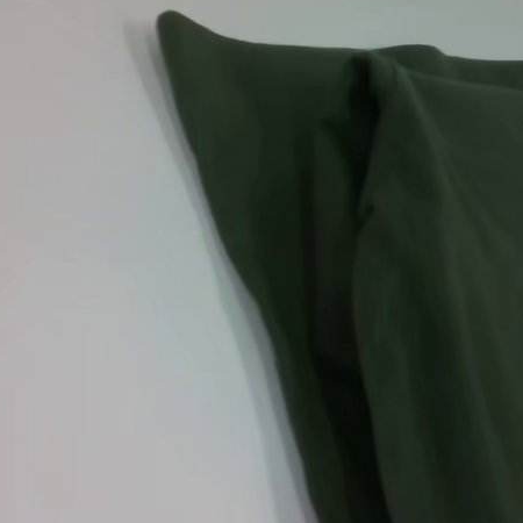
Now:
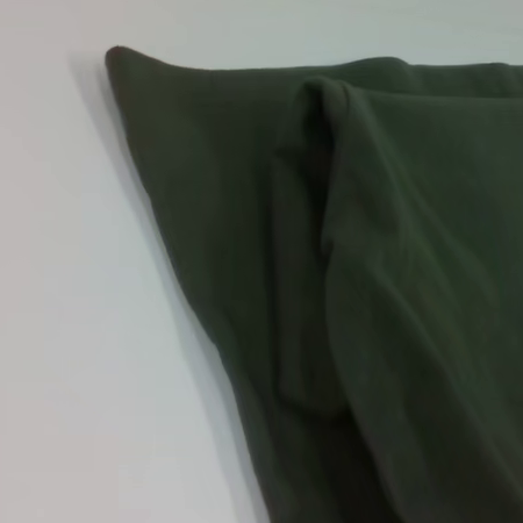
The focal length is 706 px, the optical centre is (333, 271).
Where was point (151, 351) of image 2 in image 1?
[192, 300]
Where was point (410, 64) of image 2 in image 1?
[447, 55]
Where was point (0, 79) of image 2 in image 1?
[55, 35]
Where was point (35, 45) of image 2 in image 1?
[89, 7]
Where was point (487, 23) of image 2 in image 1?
[518, 24]
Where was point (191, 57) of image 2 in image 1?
[236, 31]
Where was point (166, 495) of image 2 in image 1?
[204, 435]
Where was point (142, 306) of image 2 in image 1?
[185, 258]
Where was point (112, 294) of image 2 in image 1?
[156, 244]
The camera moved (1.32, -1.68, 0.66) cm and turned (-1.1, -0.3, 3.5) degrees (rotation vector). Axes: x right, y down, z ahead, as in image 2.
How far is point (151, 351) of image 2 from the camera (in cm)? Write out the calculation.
Same point in image 1: (192, 300)
Lens distortion: small
With the camera's turn undone = (192, 300) rotated by (1.1, 0.3, -3.5) degrees = (198, 295)
Shift in y = 295 - 351 = -56 px
Pixels from centre = 295 - 271 = 24 px
Depth = (focal length * move down - pixels from centre * move ahead) / shift = (706 * (-1.68) - 24 * 0.66) / (-56) = (-1186.08 - 15.84) / (-56) = -1201.92 / (-56) = 21.5 cm
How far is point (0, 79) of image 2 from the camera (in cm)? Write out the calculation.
Same point in image 1: (55, 35)
Lens distortion: small
With the camera's turn undone = (55, 35) rotated by (1.1, 0.3, -3.5) degrees = (43, 38)
Shift in x = 43 - 0 = 43 px
Pixels from centre = 43 - 333 = -290 px
Depth = (focal length * move right - pixels from centre * move ahead) / shift = (706 * 1.32 - (-290) * 0.66) / 43 = (931.92 - (-191.4)) / 43 = 1123.32 / 43 = 26.1 cm
